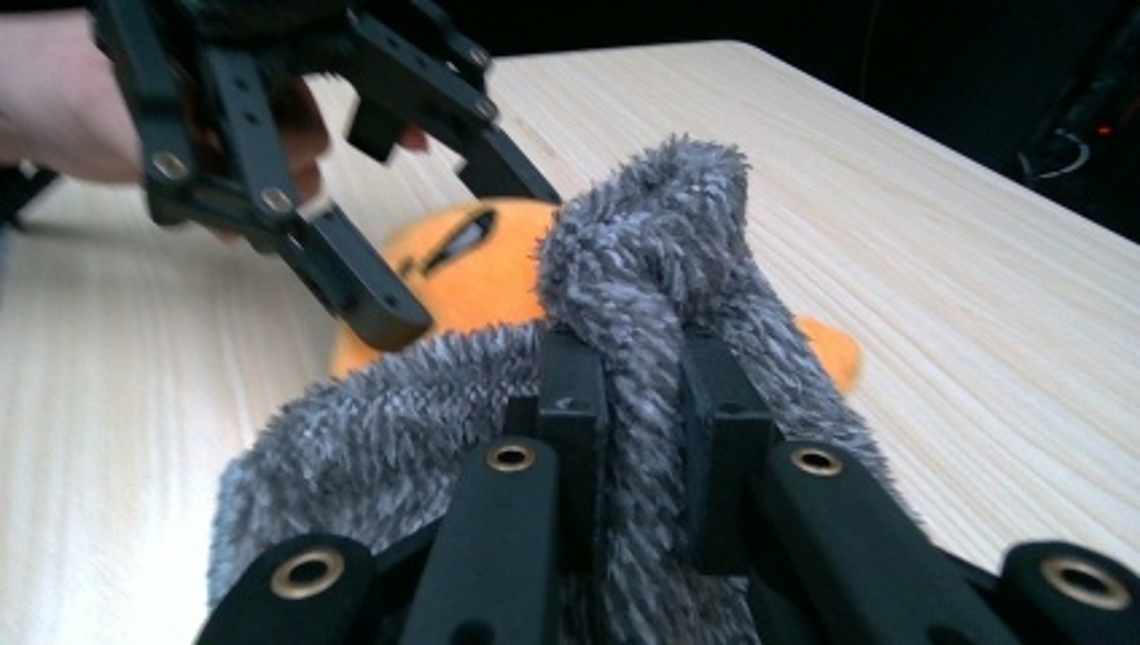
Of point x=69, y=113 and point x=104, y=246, point x=104, y=246 is lower.
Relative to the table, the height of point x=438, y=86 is 113mm.
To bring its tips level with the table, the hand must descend 104mm.
